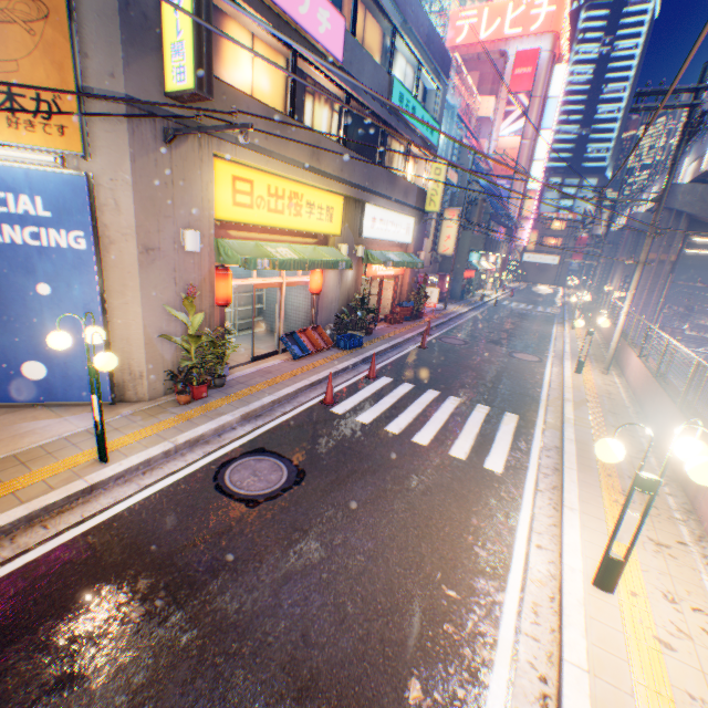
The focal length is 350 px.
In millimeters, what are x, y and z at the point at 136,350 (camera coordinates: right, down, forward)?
(-4560, -81, 7426)

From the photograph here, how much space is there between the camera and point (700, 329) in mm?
25797

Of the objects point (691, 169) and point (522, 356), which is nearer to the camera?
point (522, 356)

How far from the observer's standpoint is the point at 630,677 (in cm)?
351

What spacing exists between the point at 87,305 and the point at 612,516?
32.8ft

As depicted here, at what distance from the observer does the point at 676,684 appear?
137 inches

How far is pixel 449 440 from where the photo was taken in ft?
26.2

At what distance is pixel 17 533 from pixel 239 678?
355cm

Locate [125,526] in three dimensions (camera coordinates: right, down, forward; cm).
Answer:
(-314, 236, 486)

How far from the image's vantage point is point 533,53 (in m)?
40.9

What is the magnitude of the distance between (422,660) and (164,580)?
3.03 meters

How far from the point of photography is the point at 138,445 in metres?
6.28

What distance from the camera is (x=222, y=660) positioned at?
3465mm

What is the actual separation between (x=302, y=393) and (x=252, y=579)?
5486 mm

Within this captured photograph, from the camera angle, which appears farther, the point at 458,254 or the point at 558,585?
the point at 458,254

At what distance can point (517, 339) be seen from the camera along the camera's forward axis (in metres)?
19.0

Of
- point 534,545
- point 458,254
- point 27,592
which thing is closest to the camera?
point 27,592

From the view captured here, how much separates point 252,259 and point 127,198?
8.80 feet

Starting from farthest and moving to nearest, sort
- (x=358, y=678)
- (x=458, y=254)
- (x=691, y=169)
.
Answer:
1. (x=458, y=254)
2. (x=691, y=169)
3. (x=358, y=678)

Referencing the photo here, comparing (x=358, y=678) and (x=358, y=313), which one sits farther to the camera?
(x=358, y=313)

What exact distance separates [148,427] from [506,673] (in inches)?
262

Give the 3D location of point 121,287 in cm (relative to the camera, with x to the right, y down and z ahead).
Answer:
(-460, -132, 699)

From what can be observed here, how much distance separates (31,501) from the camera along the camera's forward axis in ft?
15.8
